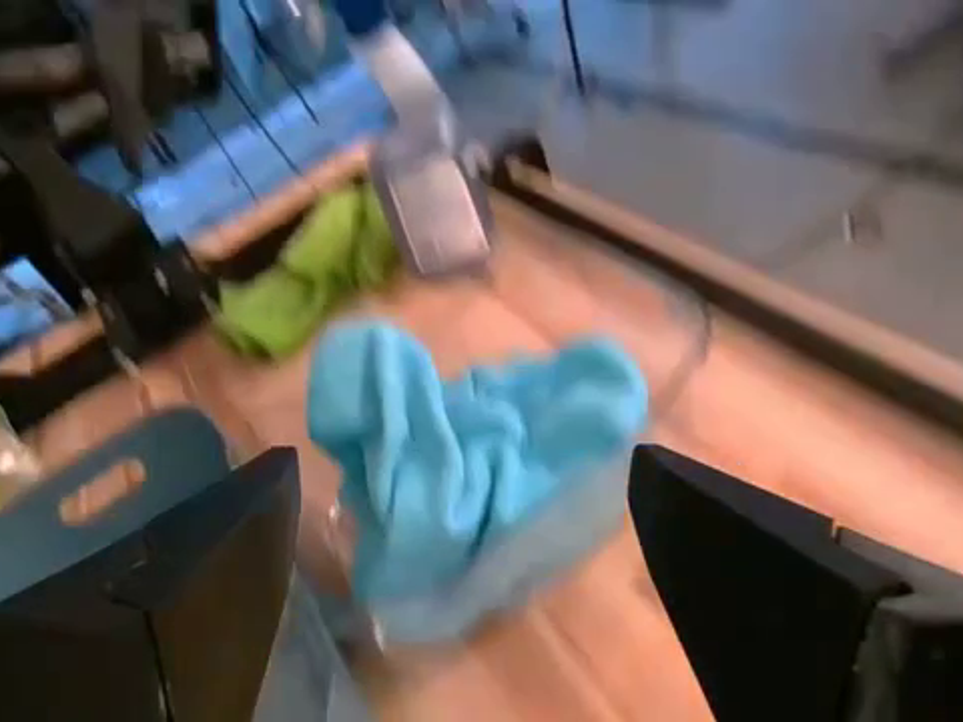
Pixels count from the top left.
### What's the distance between the gripper's fingertips and the blue cloth located at 476,450 in centimetres?
25.6 centimetres

